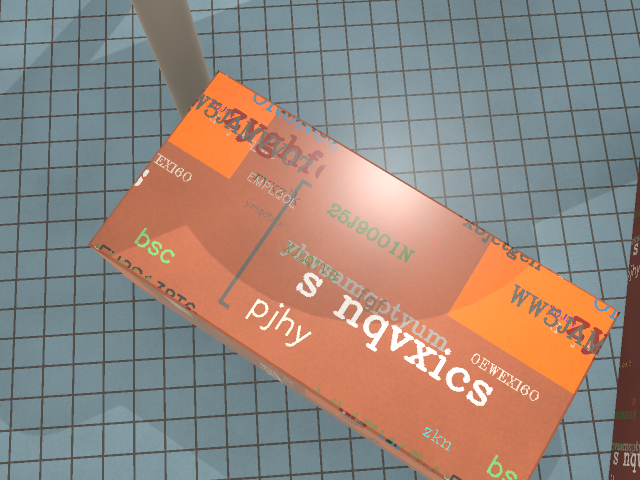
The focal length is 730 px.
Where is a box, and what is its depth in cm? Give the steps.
Pixel: (356, 289)
Opposite edges: (146, 167), (562, 418)
Size in the image = sqrt((562 - 146)**2 + (418 - 167)**2) = 486 px
Real size ~ 13.3 cm
Distance = focal length * real size / size in the image = 730 * 13.3 / 486 = 20.0 cm
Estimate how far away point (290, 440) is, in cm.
25.9
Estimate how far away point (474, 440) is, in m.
0.190
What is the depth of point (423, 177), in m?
0.284
